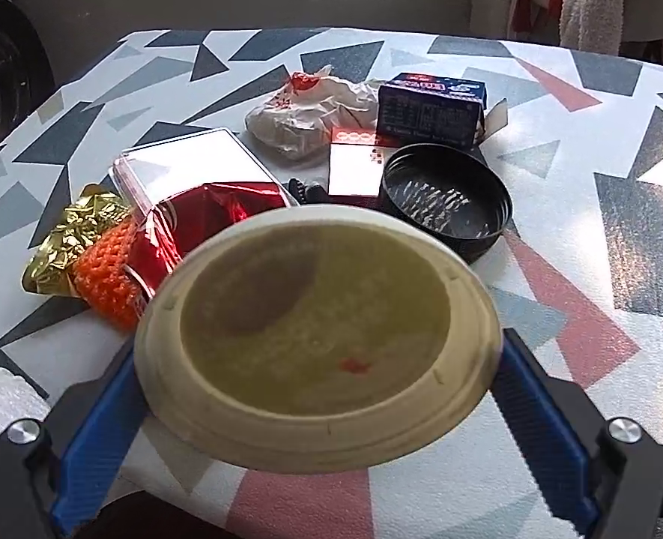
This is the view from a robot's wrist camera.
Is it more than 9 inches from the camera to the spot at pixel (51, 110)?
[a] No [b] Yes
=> b
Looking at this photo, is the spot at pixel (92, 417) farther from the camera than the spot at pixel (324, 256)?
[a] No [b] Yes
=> a
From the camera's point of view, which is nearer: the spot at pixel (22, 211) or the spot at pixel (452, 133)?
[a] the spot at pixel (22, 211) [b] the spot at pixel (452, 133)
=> b
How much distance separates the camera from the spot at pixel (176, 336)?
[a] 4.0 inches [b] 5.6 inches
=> a
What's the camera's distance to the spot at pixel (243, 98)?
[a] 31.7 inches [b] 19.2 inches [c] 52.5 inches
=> b
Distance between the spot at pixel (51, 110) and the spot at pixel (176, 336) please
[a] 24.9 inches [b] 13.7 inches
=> a
